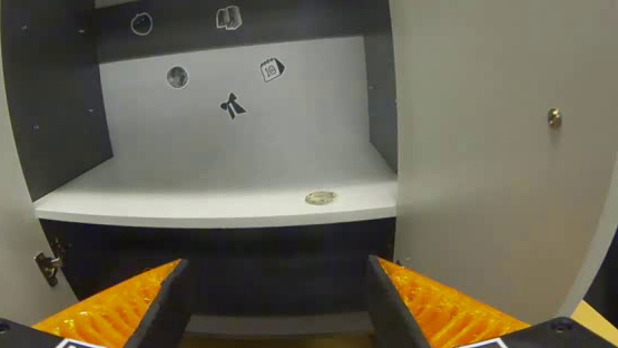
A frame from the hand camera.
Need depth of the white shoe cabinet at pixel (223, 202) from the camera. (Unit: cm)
About 40.7 cm from the camera.
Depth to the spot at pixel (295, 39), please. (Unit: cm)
Depth: 56.5 cm.
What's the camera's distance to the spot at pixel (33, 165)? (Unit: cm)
Its depth is about 39.0 cm.
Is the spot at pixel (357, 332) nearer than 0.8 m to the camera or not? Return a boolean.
true
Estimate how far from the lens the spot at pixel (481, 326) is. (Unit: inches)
3.7 in from the camera.
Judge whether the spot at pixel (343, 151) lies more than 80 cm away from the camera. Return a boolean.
false
